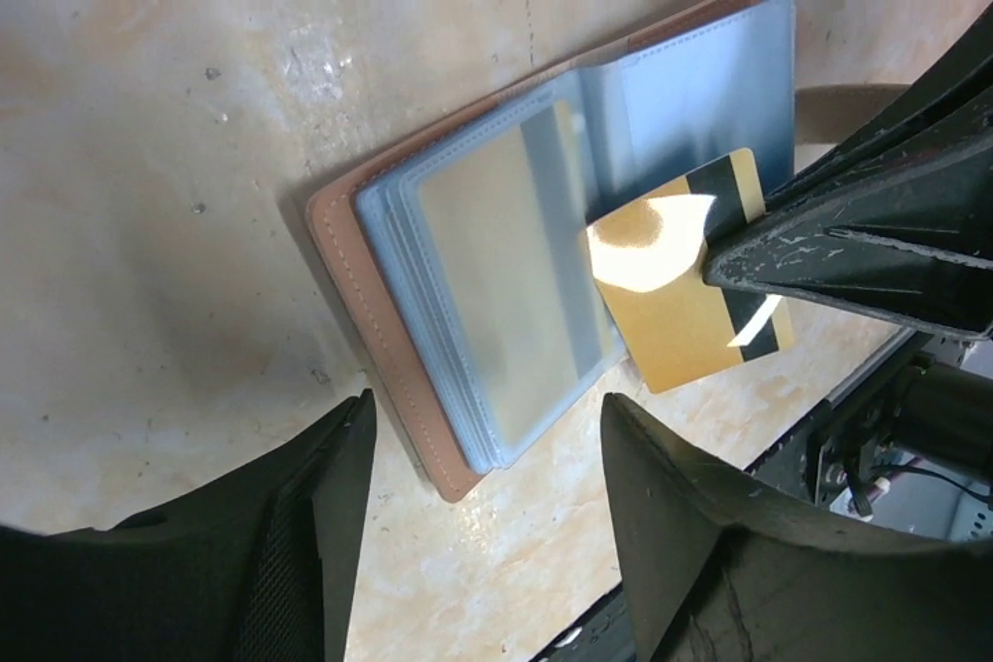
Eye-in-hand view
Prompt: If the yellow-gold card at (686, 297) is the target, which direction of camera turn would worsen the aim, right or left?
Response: left

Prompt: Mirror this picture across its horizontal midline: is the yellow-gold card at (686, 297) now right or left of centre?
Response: right

